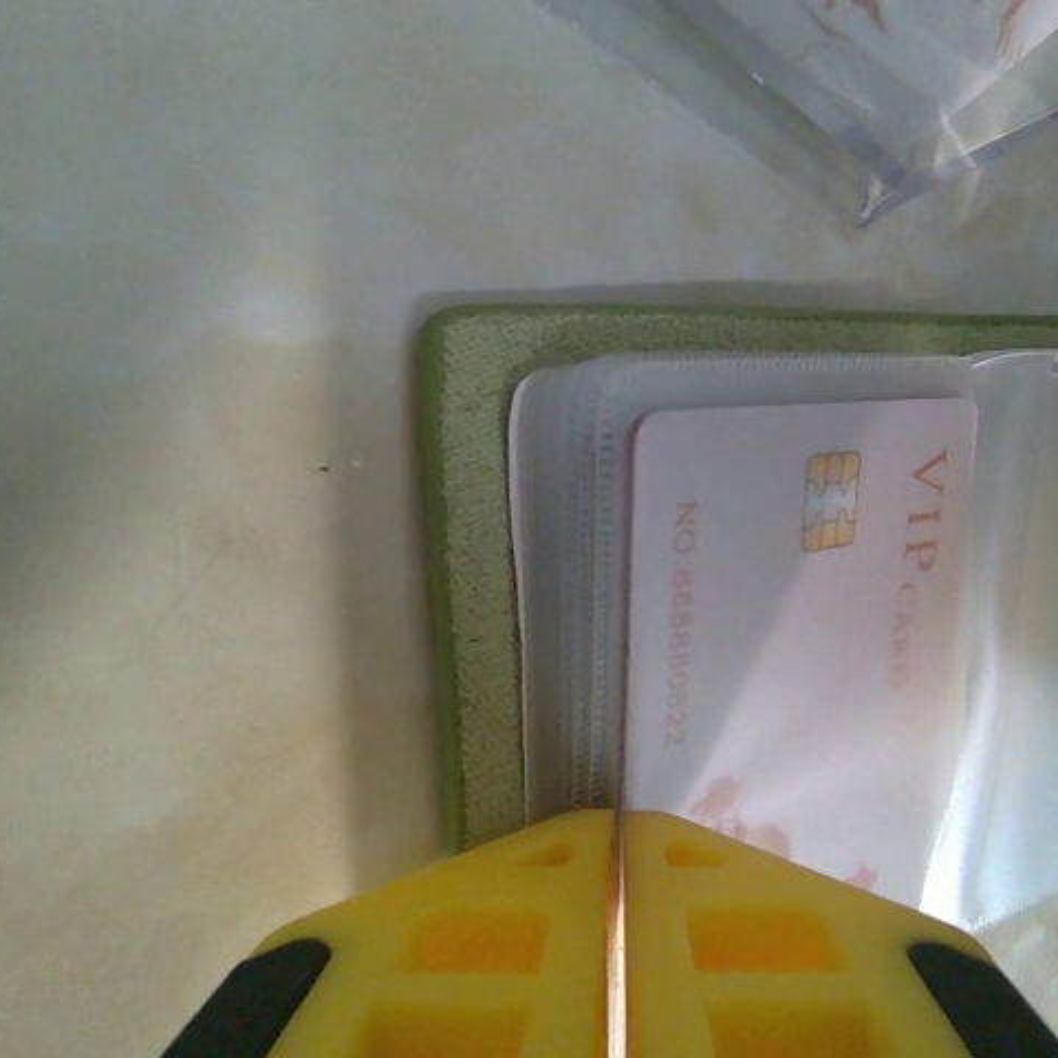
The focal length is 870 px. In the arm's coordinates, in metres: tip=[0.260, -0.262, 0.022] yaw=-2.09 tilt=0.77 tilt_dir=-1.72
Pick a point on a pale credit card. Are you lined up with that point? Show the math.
Pale credit card: pixel (796, 662)
Where the gripper would land if lowered straight down: (568, 823)
Offset right in the picture ≈ 0.022 m
Offset up in the picture ≈ 0.018 m
Picture right, in the arm's axes = (cos(yaw), sin(yaw)) = (cos(-2.09), sin(-2.09)) = (-0.496, -0.868)
Picture up, in the arm's axes = (-sin(yaw), cos(yaw)) = (0.868, -0.496)
Move = offset right × picture right + offset up × picture up = 0.022 × (-0.496, -0.868) + 0.018 × (0.868, -0.496) = (0.005, -0.028) m
New position = tip + move = (0.260, -0.262) + (0.005, -0.028) = (0.265, -0.290) m
Distance to move = √(0.005² + (-0.028)²) = 0.028 m
Lined up (within 0.02 m)? 0.028 ≥ 0.02, so no
